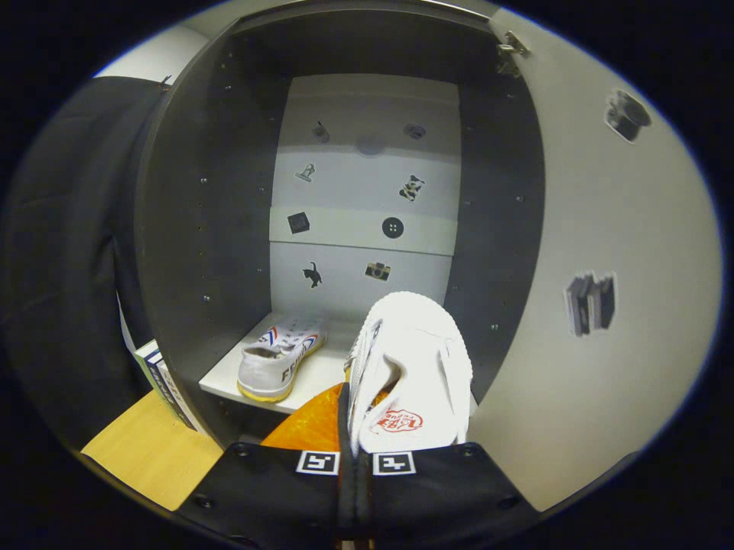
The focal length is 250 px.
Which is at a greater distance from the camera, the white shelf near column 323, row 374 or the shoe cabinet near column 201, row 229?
white shelf
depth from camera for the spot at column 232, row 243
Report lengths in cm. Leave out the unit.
32.2
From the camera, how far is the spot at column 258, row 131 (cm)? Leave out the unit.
32.0
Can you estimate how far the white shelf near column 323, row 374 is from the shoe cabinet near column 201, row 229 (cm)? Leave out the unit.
25.7
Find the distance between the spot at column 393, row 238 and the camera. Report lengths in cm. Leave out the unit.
45.1
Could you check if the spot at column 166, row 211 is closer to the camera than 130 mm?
No
